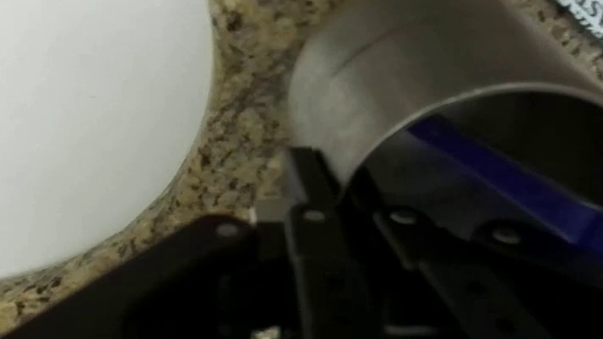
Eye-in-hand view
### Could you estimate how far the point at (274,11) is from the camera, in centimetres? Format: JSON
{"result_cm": 26.7}

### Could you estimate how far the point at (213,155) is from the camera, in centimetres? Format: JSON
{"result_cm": 30.6}

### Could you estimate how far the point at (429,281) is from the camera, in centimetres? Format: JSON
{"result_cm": 10.6}

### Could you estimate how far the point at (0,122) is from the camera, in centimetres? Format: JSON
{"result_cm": 29.5}

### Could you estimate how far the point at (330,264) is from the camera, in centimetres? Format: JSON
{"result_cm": 10.6}

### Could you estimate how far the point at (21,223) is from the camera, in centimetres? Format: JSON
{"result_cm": 33.2}

